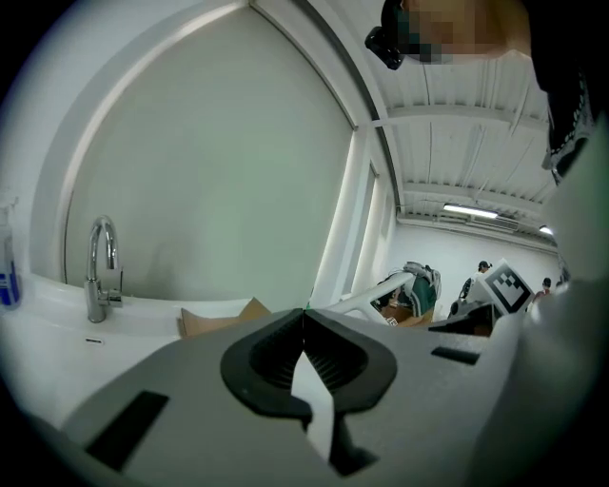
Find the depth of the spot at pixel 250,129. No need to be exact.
57 cm.
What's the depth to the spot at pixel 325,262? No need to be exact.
127 cm.
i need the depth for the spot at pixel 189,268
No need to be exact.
51 cm.
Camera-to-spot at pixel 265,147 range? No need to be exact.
65 cm.
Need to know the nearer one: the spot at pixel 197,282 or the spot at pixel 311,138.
The spot at pixel 197,282.
